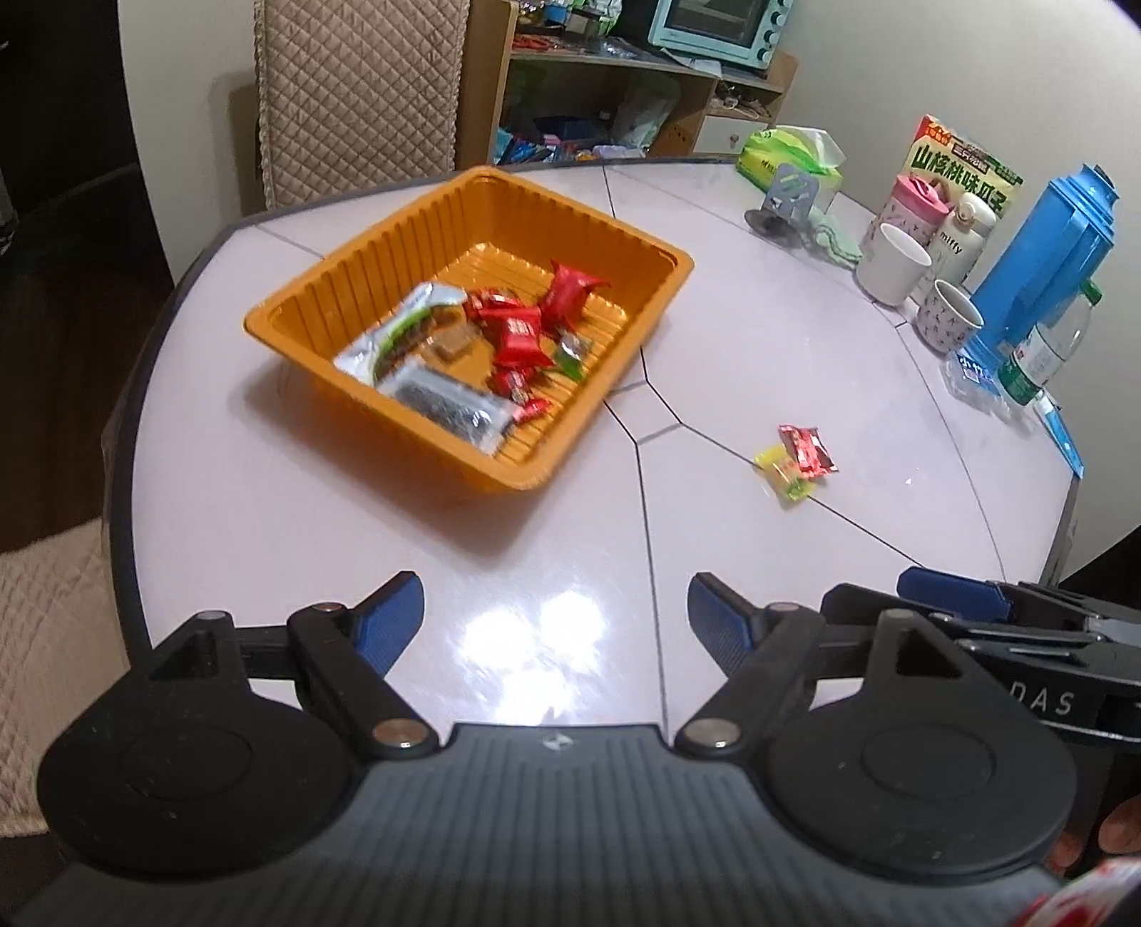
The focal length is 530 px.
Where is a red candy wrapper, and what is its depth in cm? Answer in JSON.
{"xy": [564, 301], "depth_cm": 39.4}
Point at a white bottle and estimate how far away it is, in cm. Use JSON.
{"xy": [956, 246], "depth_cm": 53.5}
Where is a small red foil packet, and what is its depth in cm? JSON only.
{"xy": [806, 448], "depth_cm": 38.9}
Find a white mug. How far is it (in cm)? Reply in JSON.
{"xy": [893, 265], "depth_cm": 54.0}
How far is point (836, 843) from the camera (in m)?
0.037
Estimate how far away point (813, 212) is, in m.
0.608
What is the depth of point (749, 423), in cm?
40.9
